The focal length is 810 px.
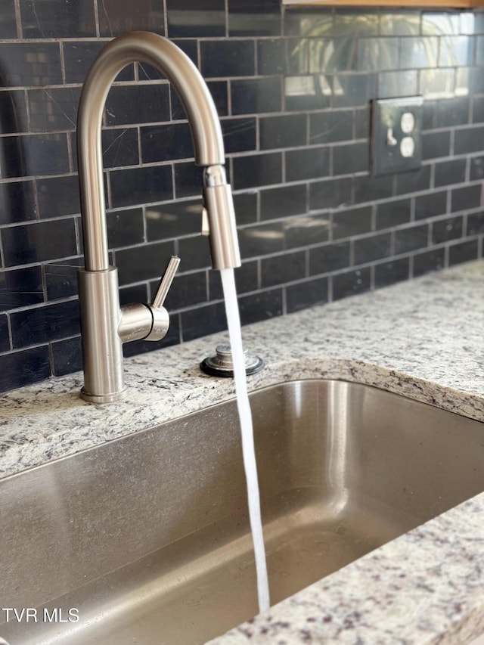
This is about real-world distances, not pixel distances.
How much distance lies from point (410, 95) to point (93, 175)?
774 mm

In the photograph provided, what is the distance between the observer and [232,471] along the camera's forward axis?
113 cm

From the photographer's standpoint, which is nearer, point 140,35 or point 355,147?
point 140,35

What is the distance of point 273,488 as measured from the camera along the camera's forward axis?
1.18 meters

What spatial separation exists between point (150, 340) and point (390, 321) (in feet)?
1.46

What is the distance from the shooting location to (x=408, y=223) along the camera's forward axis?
1566mm

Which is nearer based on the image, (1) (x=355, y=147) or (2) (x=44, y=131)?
(2) (x=44, y=131)

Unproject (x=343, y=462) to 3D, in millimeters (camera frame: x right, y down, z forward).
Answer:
(150, 206, 1188)

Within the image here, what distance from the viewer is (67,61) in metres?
1.04

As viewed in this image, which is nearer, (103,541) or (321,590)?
(321,590)

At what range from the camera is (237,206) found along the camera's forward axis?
128 cm

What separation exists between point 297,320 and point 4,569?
64 centimetres

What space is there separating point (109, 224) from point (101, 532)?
42cm

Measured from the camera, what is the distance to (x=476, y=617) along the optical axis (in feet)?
2.12

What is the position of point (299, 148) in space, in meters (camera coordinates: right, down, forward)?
(0.09, -0.29, 1.34)

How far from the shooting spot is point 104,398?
40.6 inches

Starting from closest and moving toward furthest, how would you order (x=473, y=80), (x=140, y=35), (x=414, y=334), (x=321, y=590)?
(x=321, y=590) → (x=140, y=35) → (x=414, y=334) → (x=473, y=80)

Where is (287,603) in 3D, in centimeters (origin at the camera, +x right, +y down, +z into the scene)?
(4, 23, 65)

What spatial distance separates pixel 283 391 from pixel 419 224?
58 centimetres

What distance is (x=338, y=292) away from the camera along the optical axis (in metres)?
1.48

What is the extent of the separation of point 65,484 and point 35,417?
96mm

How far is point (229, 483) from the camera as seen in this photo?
1.13 metres

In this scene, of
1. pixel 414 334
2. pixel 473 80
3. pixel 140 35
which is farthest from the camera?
pixel 473 80
